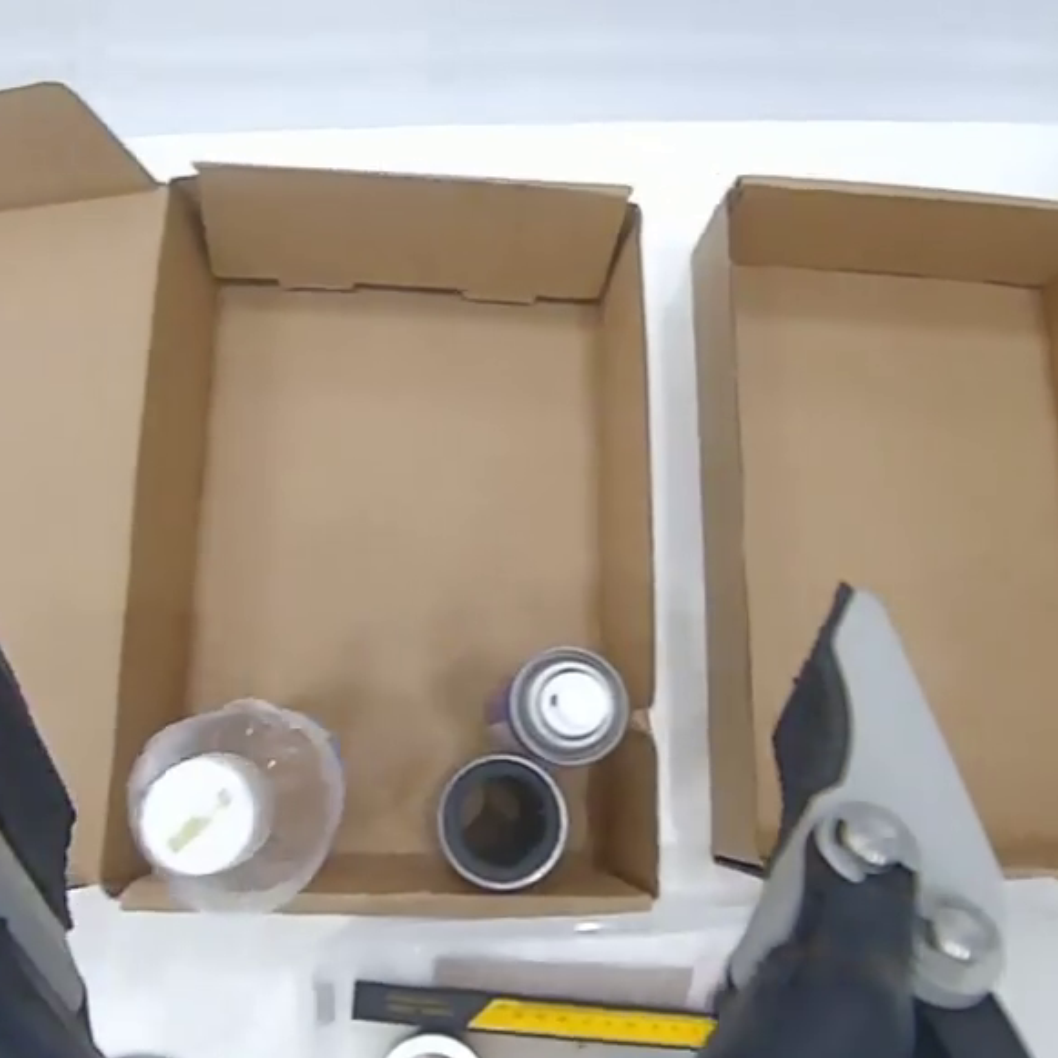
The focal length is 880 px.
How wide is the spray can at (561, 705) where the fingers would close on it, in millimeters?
46 millimeters

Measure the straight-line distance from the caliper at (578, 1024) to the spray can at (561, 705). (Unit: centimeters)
16.3 centimeters

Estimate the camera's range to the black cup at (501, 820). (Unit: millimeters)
345 millimeters

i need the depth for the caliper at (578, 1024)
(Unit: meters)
0.378 meters

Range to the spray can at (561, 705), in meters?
0.318 meters

